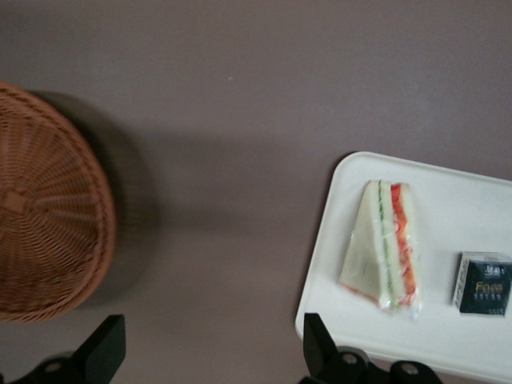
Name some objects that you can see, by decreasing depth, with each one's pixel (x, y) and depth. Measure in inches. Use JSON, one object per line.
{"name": "brown wicker basket", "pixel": [58, 225], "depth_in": 15.4}
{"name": "white tray", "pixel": [457, 211], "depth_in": 15.0}
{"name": "small black box", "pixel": [484, 282], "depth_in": 14.8}
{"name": "wrapped sandwich", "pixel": [380, 265], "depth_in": 13.4}

